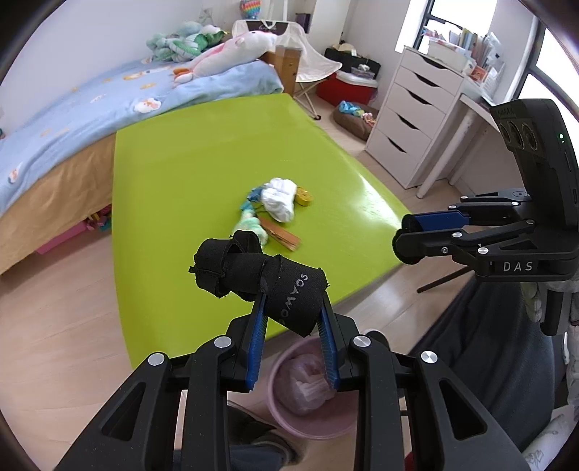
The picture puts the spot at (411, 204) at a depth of 97.9 centimeters.
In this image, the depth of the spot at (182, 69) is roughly 60.3 centimeters.
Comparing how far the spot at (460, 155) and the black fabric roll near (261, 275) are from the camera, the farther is the spot at (460, 155).
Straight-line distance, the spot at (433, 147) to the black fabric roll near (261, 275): 106.7 centimeters.
